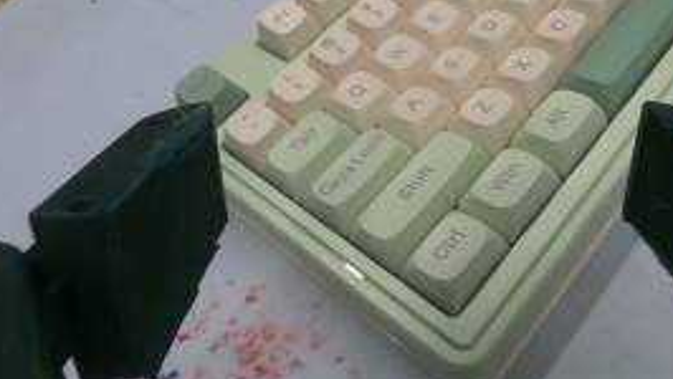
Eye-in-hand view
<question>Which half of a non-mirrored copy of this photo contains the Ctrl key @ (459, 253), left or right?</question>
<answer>right</answer>
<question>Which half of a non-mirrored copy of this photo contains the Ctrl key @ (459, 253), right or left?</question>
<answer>right</answer>
